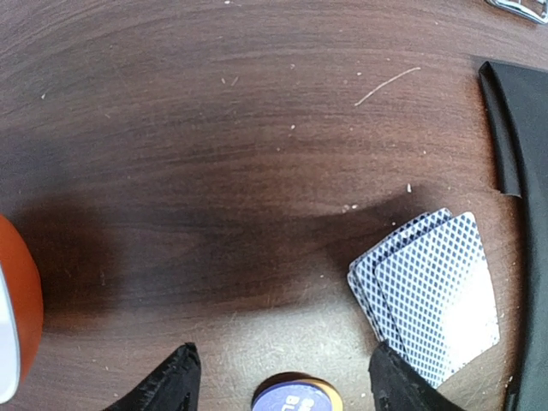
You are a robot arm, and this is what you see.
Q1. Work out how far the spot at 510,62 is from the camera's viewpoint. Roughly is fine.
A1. 16 centimeters

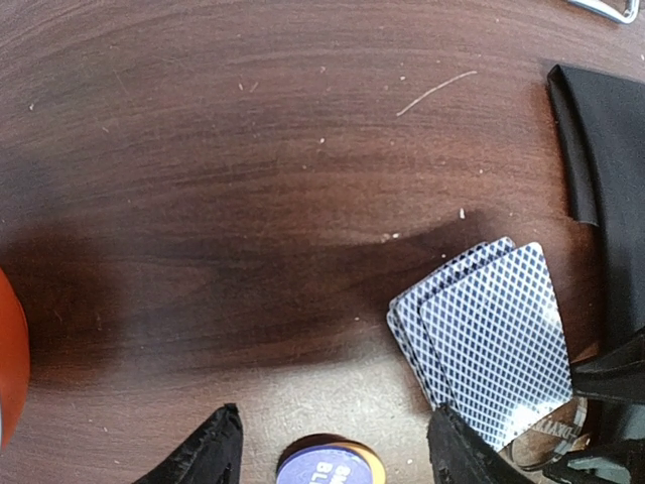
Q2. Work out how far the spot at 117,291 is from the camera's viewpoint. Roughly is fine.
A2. 13 centimeters

